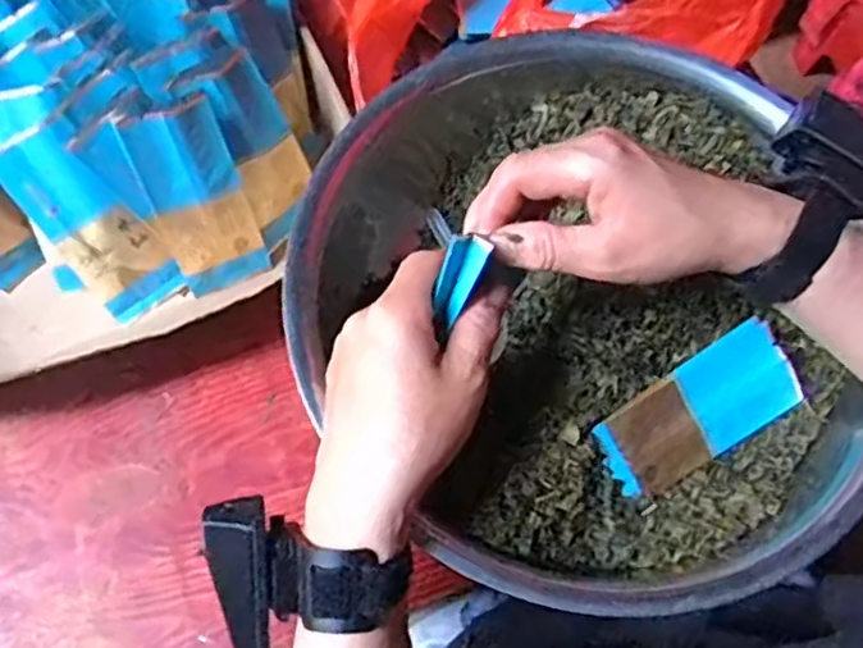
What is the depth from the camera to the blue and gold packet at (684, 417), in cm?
44.6
